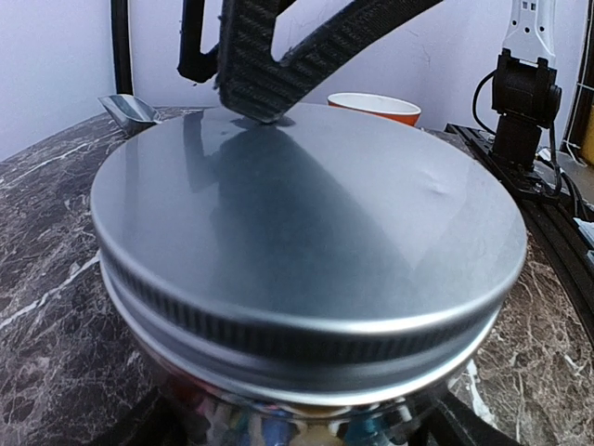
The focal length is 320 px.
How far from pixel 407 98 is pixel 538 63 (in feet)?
1.01

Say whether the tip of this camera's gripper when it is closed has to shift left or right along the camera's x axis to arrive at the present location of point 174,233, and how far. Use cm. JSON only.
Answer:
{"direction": "left", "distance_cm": 1.7}

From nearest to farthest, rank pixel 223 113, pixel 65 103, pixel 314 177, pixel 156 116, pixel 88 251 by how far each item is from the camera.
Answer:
pixel 314 177 → pixel 223 113 → pixel 88 251 → pixel 156 116 → pixel 65 103

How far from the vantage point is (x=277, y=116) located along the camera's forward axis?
7.5 cm

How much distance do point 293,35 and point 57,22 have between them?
0.47 m

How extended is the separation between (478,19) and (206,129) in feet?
2.04

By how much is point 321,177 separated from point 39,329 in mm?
176

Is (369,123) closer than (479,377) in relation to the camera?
Yes

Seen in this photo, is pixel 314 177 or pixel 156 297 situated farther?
pixel 314 177

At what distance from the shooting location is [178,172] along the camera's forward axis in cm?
5.3

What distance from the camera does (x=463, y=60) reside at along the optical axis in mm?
477

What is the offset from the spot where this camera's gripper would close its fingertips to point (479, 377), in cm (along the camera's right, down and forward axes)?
(8.9, 1.9, 2.9)

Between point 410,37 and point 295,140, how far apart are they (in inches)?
22.43

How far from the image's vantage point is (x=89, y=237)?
208 mm

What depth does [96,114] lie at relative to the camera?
597 millimetres

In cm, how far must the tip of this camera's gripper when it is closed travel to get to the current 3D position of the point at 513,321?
14.1

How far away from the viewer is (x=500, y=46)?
441mm

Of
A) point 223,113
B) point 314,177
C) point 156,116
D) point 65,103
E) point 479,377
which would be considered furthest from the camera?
point 65,103

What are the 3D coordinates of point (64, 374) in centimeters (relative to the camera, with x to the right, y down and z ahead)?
(-10.7, 7.1, 11.4)

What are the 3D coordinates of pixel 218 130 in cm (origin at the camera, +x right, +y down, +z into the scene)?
(-1.6, -2.2, 7.1)

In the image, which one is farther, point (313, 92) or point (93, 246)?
point (313, 92)

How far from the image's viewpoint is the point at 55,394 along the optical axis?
0.10m

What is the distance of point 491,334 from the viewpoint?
14.3 cm

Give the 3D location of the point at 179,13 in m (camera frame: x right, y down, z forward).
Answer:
(-0.233, -0.449, 0.550)

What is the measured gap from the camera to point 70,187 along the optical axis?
0.28 m

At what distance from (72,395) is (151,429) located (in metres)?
0.08

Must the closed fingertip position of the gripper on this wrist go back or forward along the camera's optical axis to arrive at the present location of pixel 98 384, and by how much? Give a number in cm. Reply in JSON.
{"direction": "forward", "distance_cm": 2.2}
